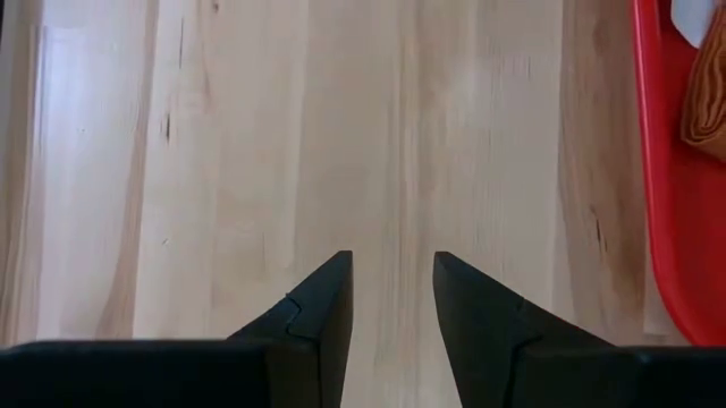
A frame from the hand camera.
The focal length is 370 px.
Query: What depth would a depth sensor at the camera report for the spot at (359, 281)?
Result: 0.192 meters
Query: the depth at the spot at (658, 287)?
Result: 0.164 meters
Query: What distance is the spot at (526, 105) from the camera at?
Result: 0.188 meters
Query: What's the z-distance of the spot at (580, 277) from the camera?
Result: 0.182 meters
